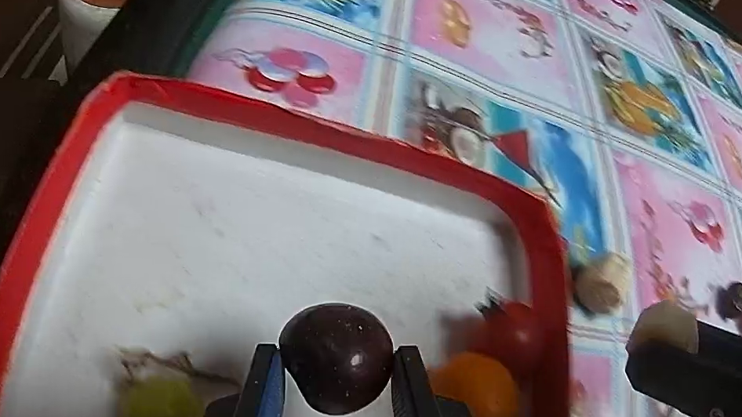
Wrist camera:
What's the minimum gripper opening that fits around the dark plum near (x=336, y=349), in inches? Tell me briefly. Best guess: 1.0 inches.
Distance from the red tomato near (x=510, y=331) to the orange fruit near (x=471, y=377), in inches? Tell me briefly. Estimated: 1.1 inches.
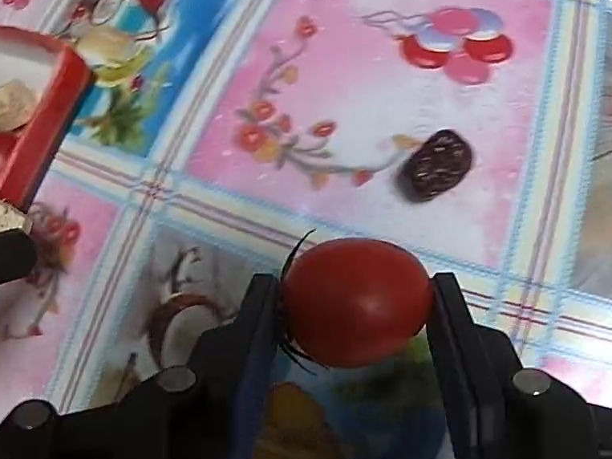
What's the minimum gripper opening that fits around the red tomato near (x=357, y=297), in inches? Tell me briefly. Best guess: 1.3 inches.
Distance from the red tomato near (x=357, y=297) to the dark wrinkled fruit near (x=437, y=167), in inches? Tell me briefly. Estimated: 2.6 inches.
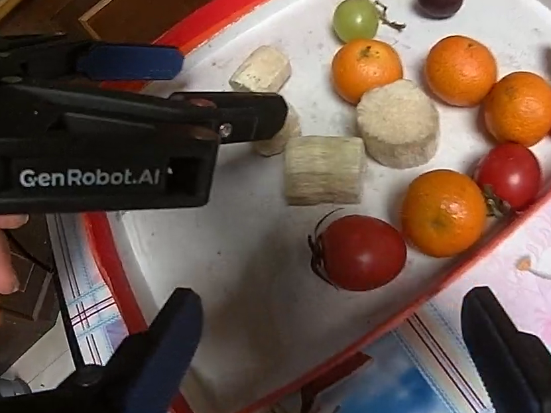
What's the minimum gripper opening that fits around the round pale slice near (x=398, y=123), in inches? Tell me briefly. Best guess: 1.3 inches.
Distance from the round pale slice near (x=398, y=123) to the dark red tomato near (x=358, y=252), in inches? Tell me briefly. Estimated: 2.2 inches.
